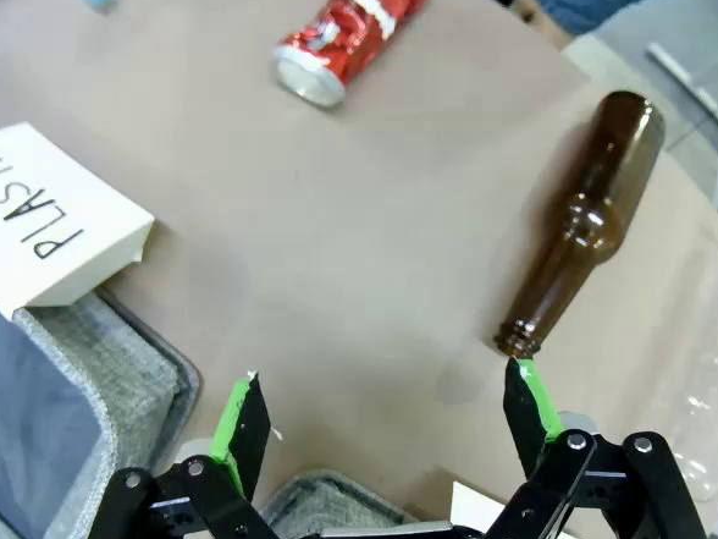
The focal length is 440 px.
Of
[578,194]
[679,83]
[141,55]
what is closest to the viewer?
[578,194]

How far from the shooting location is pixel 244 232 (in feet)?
0.827

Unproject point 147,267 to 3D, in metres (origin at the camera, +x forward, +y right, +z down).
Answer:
(0.244, -0.125, -0.002)

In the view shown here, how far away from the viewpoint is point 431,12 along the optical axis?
28.3 centimetres

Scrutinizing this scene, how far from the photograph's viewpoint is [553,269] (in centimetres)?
23.0

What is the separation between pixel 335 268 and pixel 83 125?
0.643 ft

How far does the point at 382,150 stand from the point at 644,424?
0.872 feet

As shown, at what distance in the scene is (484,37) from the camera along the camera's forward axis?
0.935 ft

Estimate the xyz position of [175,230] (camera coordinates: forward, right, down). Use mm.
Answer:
(248, -108, -23)

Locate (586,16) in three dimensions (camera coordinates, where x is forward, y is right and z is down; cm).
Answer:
(35.7, 22.7, -25.5)

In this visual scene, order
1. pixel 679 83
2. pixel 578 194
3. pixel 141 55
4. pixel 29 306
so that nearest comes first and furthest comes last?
pixel 29 306 → pixel 578 194 → pixel 141 55 → pixel 679 83

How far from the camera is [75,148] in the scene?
0.247 m

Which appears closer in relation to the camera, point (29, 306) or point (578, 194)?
point (29, 306)

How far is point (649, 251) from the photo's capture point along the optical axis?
0.280 m

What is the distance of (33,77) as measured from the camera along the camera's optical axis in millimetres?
248

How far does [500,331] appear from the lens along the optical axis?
23.5 centimetres

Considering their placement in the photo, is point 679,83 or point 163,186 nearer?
point 163,186

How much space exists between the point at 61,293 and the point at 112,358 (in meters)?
0.038

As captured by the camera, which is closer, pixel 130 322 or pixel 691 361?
pixel 130 322

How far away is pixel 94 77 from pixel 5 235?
0.512 ft

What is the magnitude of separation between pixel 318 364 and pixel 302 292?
4.2 cm

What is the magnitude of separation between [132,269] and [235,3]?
19.5 cm

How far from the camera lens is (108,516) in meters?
0.077
